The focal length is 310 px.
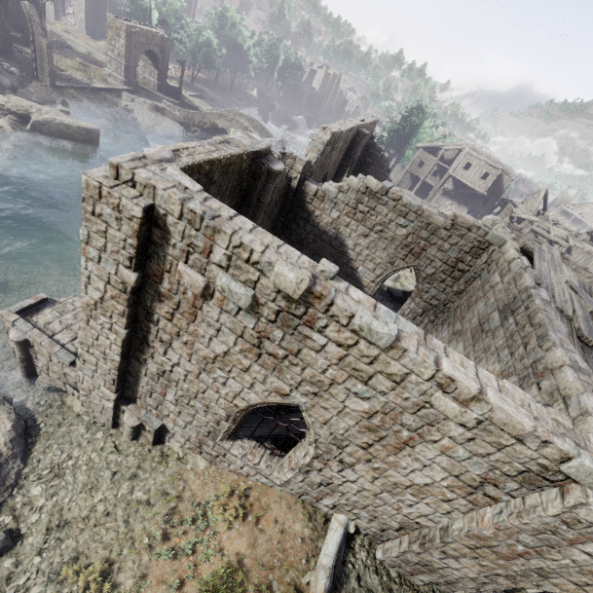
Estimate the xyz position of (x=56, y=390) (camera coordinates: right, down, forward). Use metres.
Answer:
(-8.55, 3.38, 11.16)

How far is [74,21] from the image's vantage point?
46816mm

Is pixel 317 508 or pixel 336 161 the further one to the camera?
pixel 336 161

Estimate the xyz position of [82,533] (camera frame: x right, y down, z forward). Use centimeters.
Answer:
(-531, 587, 773)

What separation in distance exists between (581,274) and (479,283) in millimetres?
25195

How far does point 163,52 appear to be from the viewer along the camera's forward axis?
4059 cm

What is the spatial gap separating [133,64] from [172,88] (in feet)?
27.9

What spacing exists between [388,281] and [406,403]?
1599 centimetres

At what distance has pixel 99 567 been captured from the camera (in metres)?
7.07

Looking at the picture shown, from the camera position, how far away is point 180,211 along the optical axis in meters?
5.37

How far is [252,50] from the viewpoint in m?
59.3

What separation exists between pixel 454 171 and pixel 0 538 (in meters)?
46.0

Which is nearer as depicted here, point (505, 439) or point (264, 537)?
point (505, 439)

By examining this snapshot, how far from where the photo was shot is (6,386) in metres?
10.9

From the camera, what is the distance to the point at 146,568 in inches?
284

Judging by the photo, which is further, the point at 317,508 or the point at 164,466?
the point at 164,466

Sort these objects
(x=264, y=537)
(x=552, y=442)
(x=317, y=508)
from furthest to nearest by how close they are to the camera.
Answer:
(x=317, y=508) → (x=264, y=537) → (x=552, y=442)

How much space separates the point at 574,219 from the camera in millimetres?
73546

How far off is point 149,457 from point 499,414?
949 cm

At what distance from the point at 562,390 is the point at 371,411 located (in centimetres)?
410

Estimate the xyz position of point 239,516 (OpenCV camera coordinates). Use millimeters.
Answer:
(-1484, 5706, 8059)

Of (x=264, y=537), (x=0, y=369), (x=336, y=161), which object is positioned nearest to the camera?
(x=264, y=537)

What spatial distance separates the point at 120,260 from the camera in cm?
608
